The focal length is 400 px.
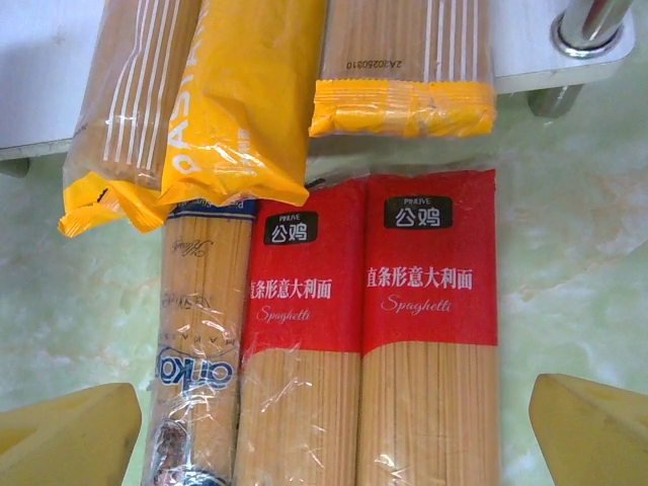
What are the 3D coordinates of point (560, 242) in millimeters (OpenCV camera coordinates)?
(141, -1, 236)

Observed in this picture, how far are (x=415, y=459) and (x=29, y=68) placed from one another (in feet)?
1.271

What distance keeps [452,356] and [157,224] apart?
174 millimetres

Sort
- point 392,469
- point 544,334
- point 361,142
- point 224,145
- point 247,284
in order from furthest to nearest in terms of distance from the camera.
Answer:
point 361,142, point 247,284, point 544,334, point 392,469, point 224,145

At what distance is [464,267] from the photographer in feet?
0.727

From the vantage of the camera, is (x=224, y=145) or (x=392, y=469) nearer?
(x=224, y=145)

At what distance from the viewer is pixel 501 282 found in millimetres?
240

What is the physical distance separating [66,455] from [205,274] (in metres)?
0.187

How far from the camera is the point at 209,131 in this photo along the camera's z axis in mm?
186

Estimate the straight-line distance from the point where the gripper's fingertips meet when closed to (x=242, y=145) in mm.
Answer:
131

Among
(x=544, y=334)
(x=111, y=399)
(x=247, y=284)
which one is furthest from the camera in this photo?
(x=247, y=284)

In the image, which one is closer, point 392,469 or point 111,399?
point 111,399

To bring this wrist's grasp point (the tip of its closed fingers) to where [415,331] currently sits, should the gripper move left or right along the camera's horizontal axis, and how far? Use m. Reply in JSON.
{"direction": "right", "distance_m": 0.047}

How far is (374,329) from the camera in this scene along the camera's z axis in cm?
22.7

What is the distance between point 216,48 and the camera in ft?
0.642

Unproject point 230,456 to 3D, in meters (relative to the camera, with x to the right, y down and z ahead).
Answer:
(-0.059, 0.130, 0.239)

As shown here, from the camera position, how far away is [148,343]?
0.977 ft

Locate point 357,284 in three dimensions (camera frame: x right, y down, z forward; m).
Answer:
(0.018, 0.024, 0.235)

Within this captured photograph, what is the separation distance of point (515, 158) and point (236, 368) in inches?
8.81

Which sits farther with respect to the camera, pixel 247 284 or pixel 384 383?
pixel 247 284

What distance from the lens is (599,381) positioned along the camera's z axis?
21.5cm

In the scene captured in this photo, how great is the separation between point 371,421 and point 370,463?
0.069 ft

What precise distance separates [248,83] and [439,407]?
0.193m

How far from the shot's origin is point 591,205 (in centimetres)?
23.6

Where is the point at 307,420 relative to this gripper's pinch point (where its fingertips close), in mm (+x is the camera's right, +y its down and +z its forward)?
(-13, 61, 123)

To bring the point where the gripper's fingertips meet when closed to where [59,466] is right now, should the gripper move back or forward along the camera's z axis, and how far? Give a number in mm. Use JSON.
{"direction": "back", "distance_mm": 25}

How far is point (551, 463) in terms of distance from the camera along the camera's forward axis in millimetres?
86
